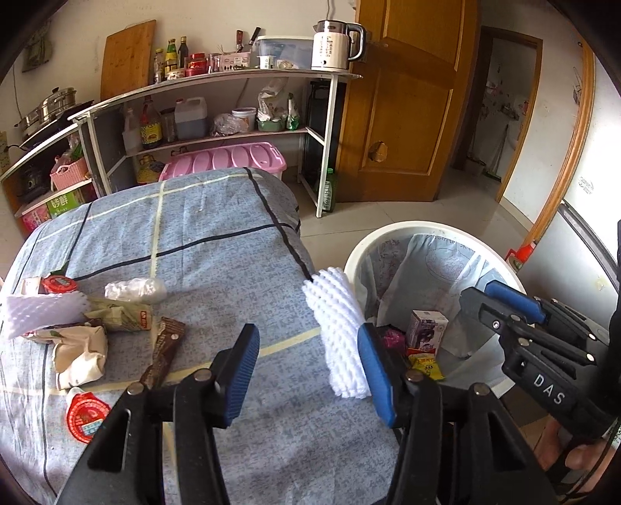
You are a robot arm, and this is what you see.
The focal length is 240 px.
Point to a brown wrapper.
(162,350)

At which pixel can you see a wooden door, and how far away, in meters?
(408,98), 0.919 meters

Is pixel (116,340) more remote from the camera than pixel (404,414)? True or false?
True

Between pixel (384,439) and pixel (312,121), which is nearer the lens?
Pretty sure it's pixel (384,439).

Can you see the checked grey-blue cloth? True or false?
True

